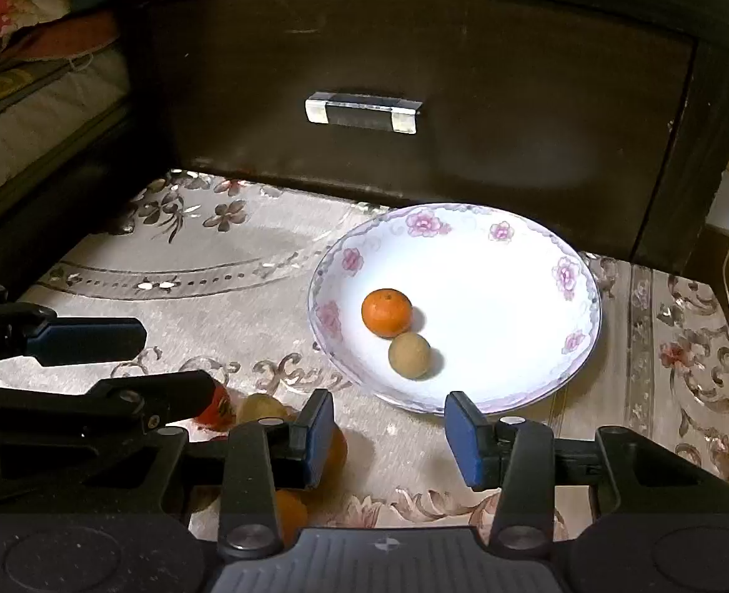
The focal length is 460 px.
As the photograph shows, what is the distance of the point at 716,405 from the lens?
22.5 centimetres

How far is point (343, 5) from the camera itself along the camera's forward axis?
0.281 m

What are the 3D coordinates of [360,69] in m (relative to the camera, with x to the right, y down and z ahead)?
(-0.004, -0.167, 0.313)

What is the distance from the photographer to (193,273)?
351mm

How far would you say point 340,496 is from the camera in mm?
222

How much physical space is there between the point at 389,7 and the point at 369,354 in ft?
0.756

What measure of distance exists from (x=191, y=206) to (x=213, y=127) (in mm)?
78

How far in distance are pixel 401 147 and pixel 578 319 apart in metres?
0.187

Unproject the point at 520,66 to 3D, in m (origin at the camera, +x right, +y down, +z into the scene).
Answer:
(0.100, -0.151, 0.265)

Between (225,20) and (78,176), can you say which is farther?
(78,176)

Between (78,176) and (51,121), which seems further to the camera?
(78,176)

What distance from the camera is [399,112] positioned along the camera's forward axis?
30.6 centimetres

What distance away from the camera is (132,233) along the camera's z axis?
0.396 m

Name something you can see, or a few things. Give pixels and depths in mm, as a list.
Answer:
- plate [518, 380]: 248 mm

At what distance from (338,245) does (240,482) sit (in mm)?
250

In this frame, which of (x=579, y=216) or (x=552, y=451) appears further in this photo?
(x=579, y=216)

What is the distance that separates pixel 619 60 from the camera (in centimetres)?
23.1

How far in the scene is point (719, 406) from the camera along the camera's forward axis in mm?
224
